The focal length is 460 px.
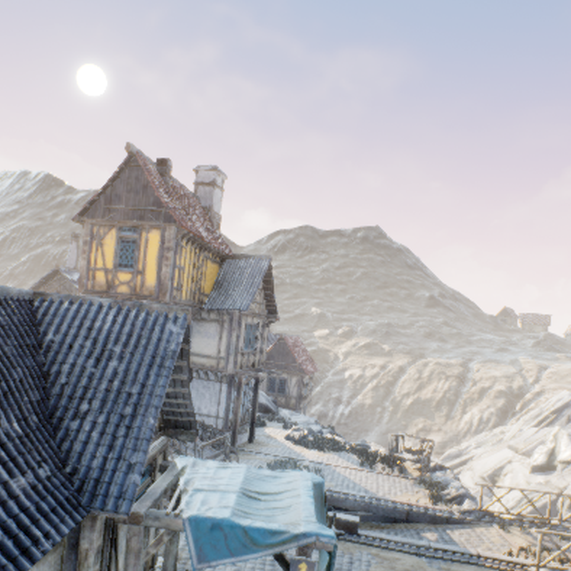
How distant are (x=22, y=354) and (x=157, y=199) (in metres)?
12.8

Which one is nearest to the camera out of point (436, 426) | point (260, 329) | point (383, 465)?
point (383, 465)

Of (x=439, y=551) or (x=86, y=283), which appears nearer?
(x=439, y=551)

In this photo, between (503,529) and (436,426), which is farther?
(436,426)

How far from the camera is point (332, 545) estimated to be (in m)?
6.96

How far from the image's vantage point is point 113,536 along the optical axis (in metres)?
7.20

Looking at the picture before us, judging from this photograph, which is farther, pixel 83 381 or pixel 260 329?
pixel 260 329

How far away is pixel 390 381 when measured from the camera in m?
70.9

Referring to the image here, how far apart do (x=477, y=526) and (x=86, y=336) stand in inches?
607

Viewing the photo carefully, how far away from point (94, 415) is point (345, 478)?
50.8 feet

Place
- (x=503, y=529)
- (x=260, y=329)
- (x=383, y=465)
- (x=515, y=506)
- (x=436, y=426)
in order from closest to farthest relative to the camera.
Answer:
(x=503, y=529) → (x=383, y=465) → (x=260, y=329) → (x=515, y=506) → (x=436, y=426)

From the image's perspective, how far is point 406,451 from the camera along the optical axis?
2325 centimetres

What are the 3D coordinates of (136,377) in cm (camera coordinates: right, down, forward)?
(-257, 162, 778)

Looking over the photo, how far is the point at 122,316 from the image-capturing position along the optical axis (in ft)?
28.4

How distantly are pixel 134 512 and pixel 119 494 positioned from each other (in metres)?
0.94

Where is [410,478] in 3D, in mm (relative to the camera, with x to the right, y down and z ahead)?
(5894, 9206, 21097)

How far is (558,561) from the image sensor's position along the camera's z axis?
44.1ft

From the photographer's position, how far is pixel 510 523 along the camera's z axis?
16252 mm

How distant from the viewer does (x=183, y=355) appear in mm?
9452

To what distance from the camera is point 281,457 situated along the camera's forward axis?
22352 mm

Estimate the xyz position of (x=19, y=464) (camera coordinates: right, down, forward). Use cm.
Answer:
(-346, 234, 570)

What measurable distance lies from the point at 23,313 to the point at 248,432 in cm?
2079

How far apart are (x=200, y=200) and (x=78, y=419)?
20.3m
